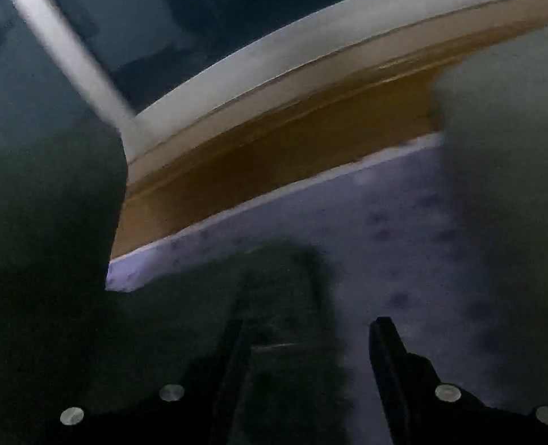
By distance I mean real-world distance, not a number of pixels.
Query: How far is the spot at (274, 118) to the spot at (284, 443)?
Result: Roughly 24.9 centimetres.
Query: In this picture, how far from the camera is the spot at (447, 343)?
Result: 16.0 centimetres from the camera.
Query: Which one is closer to the lens, the spot at (284, 443) or the spot at (148, 19), in this image?
Result: The spot at (284, 443), by the look of it.
Query: Please tell me the depth of the spot at (497, 397) as seen from the camera.
Result: Somewhere near 12.6 centimetres.
Query: Checking: how far is the spot at (274, 118) from my camera right now?
Result: Roughly 29.4 centimetres.
